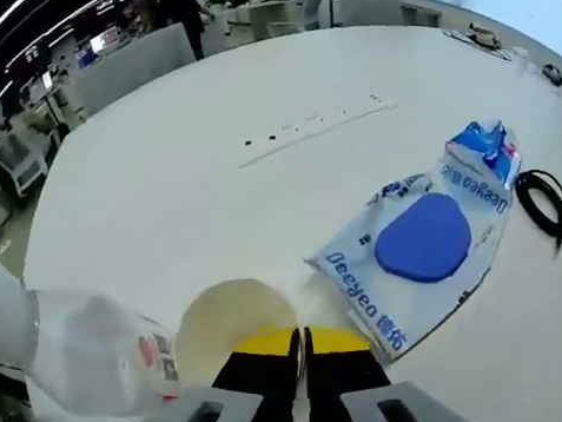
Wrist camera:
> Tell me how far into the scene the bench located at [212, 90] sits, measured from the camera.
I'd say 47.3 cm.
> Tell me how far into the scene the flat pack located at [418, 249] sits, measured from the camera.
I'd say 18.6 cm.
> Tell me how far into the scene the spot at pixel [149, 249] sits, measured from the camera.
I'd say 24.3 cm.
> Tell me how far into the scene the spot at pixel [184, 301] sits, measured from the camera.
I'd say 20.3 cm.
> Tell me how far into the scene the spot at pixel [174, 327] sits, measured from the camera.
I'd say 18.8 cm.
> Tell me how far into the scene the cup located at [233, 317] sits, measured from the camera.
I'd say 10.8 cm.
